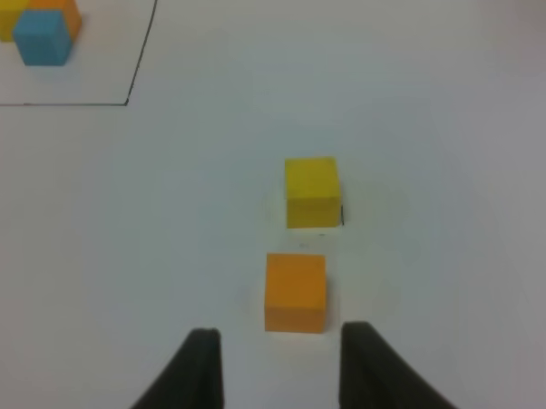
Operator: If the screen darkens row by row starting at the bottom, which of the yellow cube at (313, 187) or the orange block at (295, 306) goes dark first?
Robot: the orange block
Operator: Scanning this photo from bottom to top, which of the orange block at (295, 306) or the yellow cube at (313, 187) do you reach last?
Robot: the yellow cube
